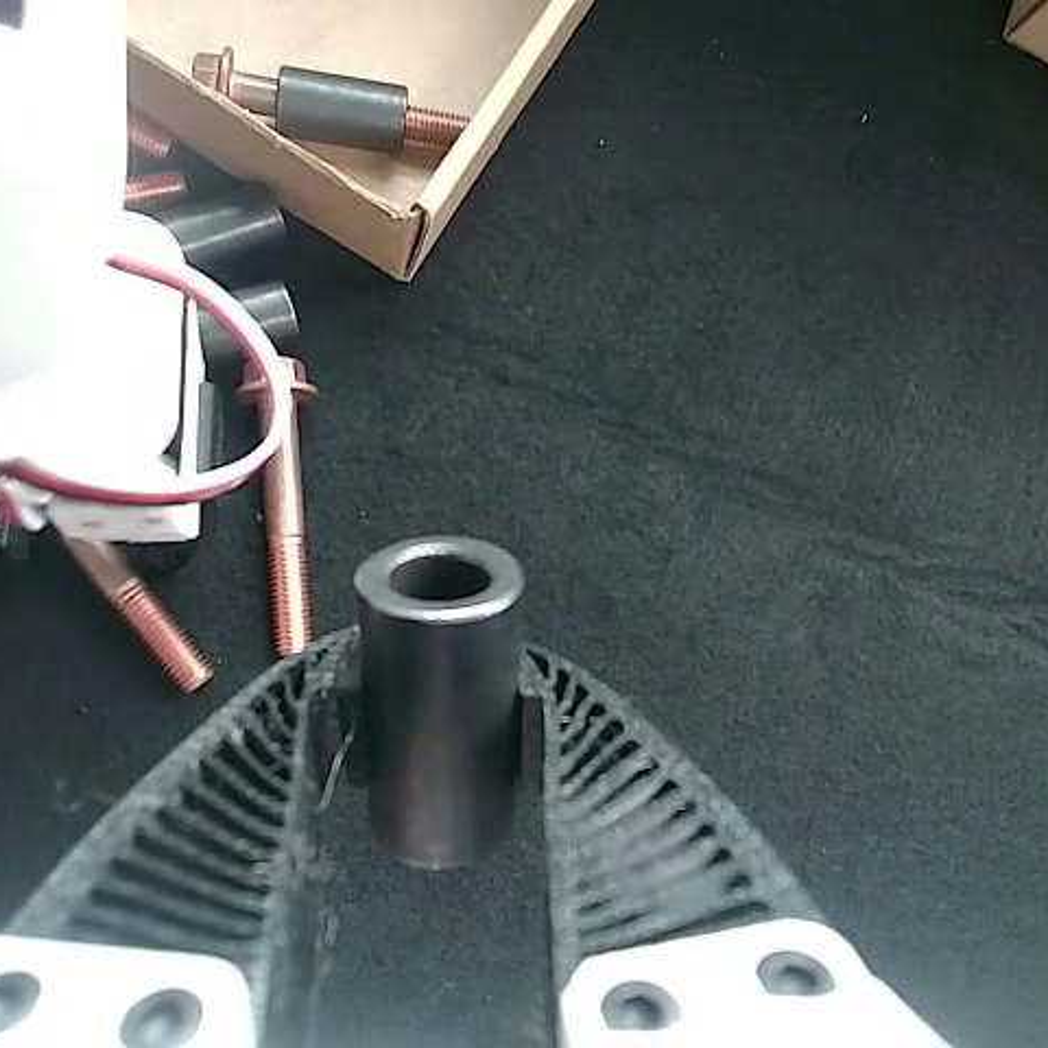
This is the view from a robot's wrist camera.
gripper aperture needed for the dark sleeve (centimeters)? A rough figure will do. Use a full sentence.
To grasp the dark sleeve, the gripper must open about 2 cm.
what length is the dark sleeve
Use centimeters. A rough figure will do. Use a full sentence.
Based on the photo, the length of the dark sleeve is estimated at 4 cm.
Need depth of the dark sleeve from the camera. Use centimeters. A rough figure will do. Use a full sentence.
The distance from the camera to the dark sleeve comes out to 12 cm.
